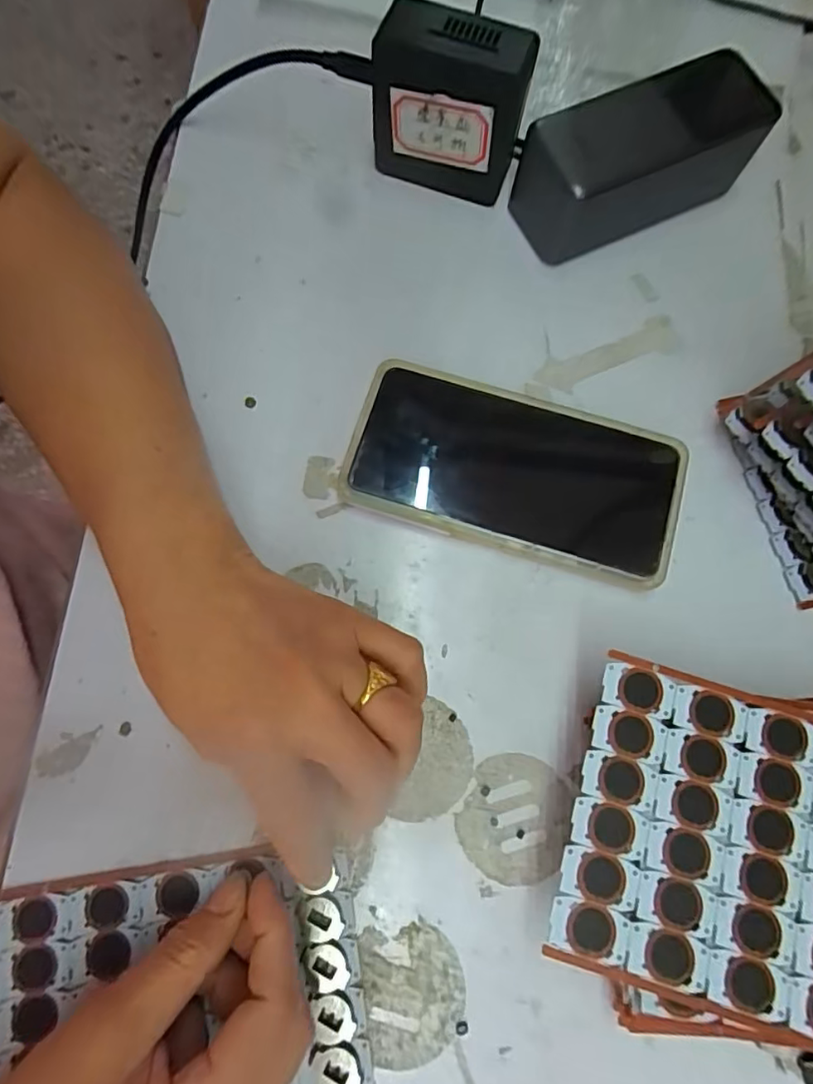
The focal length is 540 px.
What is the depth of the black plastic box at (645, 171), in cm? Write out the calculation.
Edges: (508, 209), (777, 97)
Actual size ≈ 16.3 cm
Apparent size = sqrt((777 - 508)^2 + (209 - 97)^2) = 291 px
Depth = focal length * actual size / apparent size = 540 * 16.3 / 291 = 30.2 cm
